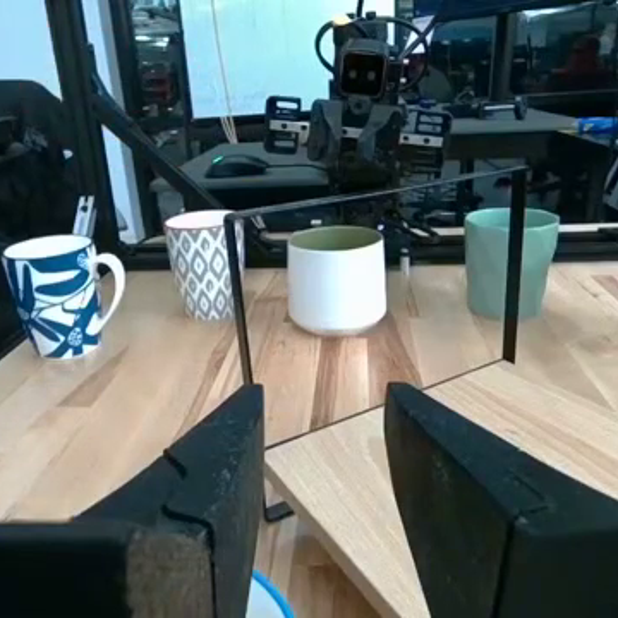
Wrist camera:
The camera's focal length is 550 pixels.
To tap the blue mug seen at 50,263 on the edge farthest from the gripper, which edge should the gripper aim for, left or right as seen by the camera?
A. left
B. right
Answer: A.
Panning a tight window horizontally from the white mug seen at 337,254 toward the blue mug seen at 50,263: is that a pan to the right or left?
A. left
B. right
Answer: A.
